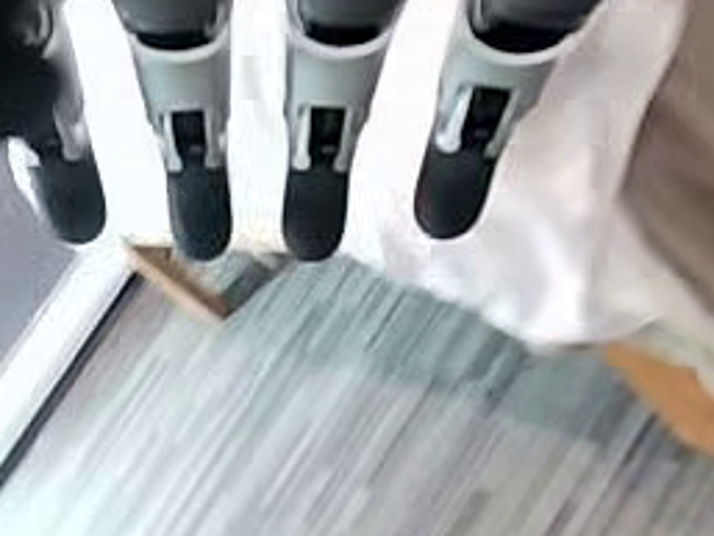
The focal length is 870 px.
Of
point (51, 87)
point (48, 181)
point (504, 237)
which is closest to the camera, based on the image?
point (51, 87)

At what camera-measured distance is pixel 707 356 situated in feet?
1.99

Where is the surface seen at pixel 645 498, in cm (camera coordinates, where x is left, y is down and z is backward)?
(-24.7, 20.3, -79.9)

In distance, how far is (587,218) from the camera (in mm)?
485

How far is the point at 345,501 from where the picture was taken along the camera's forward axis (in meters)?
1.03

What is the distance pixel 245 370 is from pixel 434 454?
1.446 feet

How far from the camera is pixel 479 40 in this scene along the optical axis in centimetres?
11.0

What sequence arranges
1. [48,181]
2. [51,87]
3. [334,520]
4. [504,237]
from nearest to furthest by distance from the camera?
[51,87] < [48,181] < [504,237] < [334,520]

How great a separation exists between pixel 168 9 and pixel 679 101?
17.94 inches

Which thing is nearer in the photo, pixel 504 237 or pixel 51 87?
pixel 51 87

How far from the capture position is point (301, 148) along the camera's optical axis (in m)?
0.17

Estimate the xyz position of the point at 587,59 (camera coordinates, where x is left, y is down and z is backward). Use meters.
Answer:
(-0.111, -0.101, -0.478)

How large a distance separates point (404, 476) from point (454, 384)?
122mm

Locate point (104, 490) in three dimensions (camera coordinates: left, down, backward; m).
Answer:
(0.423, 0.374, -1.404)

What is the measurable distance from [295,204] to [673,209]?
38.9 centimetres

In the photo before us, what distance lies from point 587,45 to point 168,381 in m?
1.14

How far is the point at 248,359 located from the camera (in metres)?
1.35

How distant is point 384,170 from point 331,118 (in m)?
0.37

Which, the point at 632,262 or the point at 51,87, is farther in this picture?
the point at 632,262

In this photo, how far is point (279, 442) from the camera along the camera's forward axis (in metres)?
1.18

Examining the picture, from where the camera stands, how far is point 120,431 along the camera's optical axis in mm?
1490

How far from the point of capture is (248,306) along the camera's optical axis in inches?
57.24
